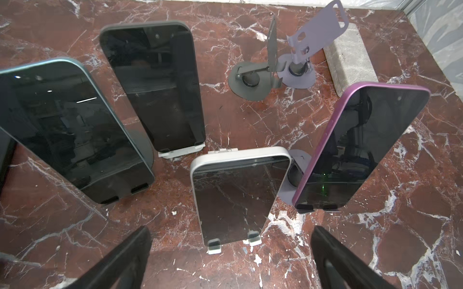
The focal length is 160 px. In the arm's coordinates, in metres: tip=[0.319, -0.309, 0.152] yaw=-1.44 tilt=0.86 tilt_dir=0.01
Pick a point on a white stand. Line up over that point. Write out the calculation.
White stand: pixel (215, 246)
Going straight down, the gripper lands at: (220, 226)
Offset right in the image ≈ -0.002 m
Offset up in the image ≈ -0.024 m
Image right, in the arm's axes = (cos(yaw), sin(yaw)) = (cos(-1.44), sin(-1.44)) = (0.130, -0.991)
Image up, in the arm's axes = (-sin(yaw), cos(yaw)) = (0.991, 0.130)
Move = offset right × image right + offset up × image up = -0.002 × (0.130, -0.991) + (-0.024) × (0.991, 0.130) = (-0.024, -0.001) m
Goal = tip + move = (0.319, -0.309) + (-0.024, -0.001) = (0.295, -0.310) m
Length of the move = √((-0.024)² + (-0.001)²) = 0.024 m
Lined up before the move (within 0.02 m)? 0.024 ≥ 0.02, so no
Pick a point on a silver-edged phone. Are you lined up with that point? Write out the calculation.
Silver-edged phone: pixel (238, 195)
Going straight down, the gripper lands at: (220, 226)
Offset right in the image ≈ 0.009 m
Offset up in the image ≈ 0.024 m
Image right, in the arm's axes = (cos(yaw), sin(yaw)) = (cos(-1.44), sin(-1.44)) = (0.130, -0.991)
Image up, in the arm's axes = (-sin(yaw), cos(yaw)) = (0.991, 0.130)
Move = offset right × image right + offset up × image up = 0.009 × (0.130, -0.991) + 0.024 × (0.991, 0.130) = (0.025, -0.006) m
Goal = tip + move = (0.319, -0.309) + (0.025, -0.006) = (0.344, -0.315) m
Length of the move = √(0.025² + (-0.006)²) = 0.026 m
Lined up (within 0.02 m)? 0.026 ≥ 0.02, so no
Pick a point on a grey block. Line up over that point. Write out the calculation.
Grey block: pixel (348, 57)
Going straight down, the gripper lands at: (220, 226)
Offset right in the image ≈ 0.245 m
Offset up in the image ≈ 0.275 m
Image right, in the arm's axes = (cos(yaw), sin(yaw)) = (cos(-1.44), sin(-1.44)) = (0.130, -0.991)
Image up, in the arm's axes = (-sin(yaw), cos(yaw)) = (0.991, 0.130)
Move = offset right × image right + offset up × image up = 0.245 × (0.130, -0.991) + 0.275 × (0.991, 0.130) = (0.304, -0.207) m
Goal = tip + move = (0.319, -0.309) + (0.304, -0.207) = (0.623, -0.516) m
Length of the move = √(0.304² + (-0.207)²) = 0.368 m
Lined up before the move (within 0.02 m)? 0.368 ≥ 0.02, so no
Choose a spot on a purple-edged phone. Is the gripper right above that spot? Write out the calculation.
Purple-edged phone: pixel (360, 147)
Going straight down, the gripper lands at: (220, 226)
Offset right in the image ≈ 0.123 m
Offset up in the image ≈ 0.064 m
Image right, in the arm's axes = (cos(yaw), sin(yaw)) = (cos(-1.44), sin(-1.44)) = (0.130, -0.991)
Image up, in the arm's axes = (-sin(yaw), cos(yaw)) = (0.991, 0.130)
Move = offset right × image right + offset up × image up = 0.123 × (0.130, -0.991) + 0.064 × (0.991, 0.130) = (0.079, -0.114) m
Goal = tip + move = (0.319, -0.309) + (0.079, -0.114) = (0.398, -0.423) m
Length of the move = √(0.079² + (-0.114)²) = 0.139 m
Lined up (within 0.02 m)? 0.139 ≥ 0.02, so no
